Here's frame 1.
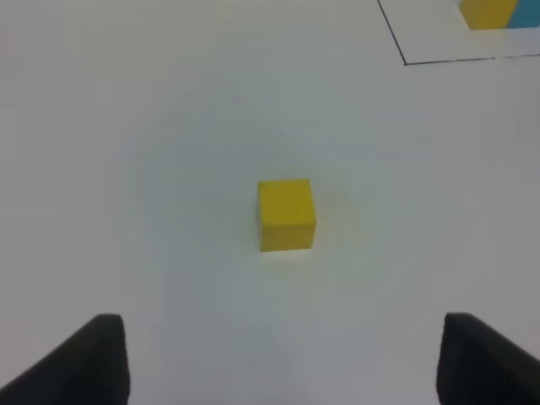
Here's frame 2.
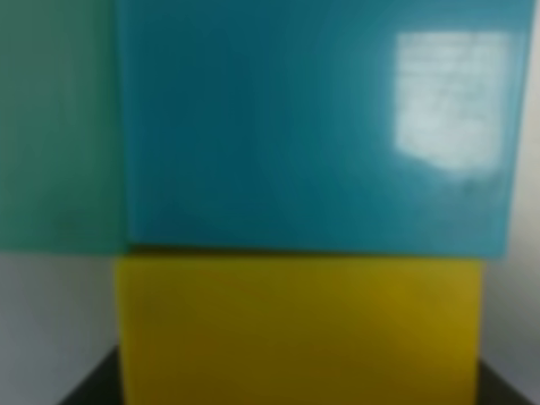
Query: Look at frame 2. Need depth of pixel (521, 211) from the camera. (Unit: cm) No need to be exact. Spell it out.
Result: eleven centimetres
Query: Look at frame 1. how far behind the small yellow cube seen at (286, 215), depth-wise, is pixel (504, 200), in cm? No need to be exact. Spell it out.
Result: six centimetres
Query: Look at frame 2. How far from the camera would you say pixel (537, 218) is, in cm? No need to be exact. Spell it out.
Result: eleven centimetres
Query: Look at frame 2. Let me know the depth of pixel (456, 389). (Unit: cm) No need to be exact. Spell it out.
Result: nine centimetres
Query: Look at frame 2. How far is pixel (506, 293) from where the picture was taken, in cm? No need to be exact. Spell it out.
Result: twelve centimetres
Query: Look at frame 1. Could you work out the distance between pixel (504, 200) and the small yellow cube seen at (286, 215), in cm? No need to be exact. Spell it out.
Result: nineteen centimetres
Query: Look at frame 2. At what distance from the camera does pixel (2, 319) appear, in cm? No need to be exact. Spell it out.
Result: twelve centimetres
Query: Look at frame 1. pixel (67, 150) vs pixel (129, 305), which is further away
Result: pixel (67, 150)
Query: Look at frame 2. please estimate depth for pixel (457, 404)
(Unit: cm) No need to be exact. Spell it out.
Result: nine centimetres
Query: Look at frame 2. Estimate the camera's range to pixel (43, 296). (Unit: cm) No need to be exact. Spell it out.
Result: twelve centimetres
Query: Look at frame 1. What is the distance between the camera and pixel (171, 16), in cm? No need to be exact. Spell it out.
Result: fifty-four centimetres
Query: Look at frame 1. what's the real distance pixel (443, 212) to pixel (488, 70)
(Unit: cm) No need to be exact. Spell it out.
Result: nineteen centimetres
